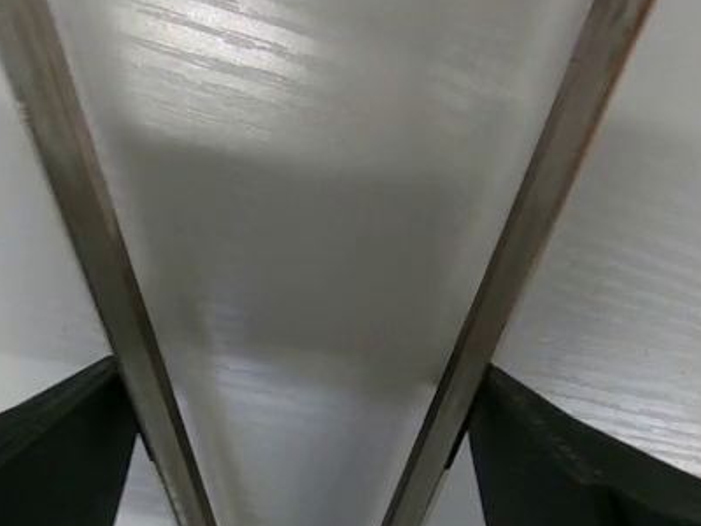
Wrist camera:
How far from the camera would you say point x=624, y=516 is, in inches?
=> 2.8
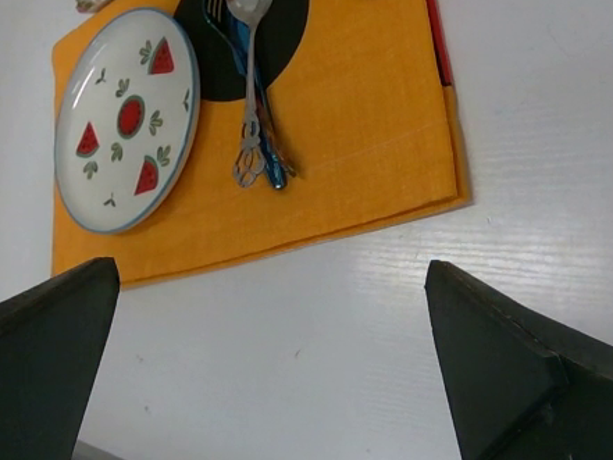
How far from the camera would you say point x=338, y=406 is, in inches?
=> 13.3
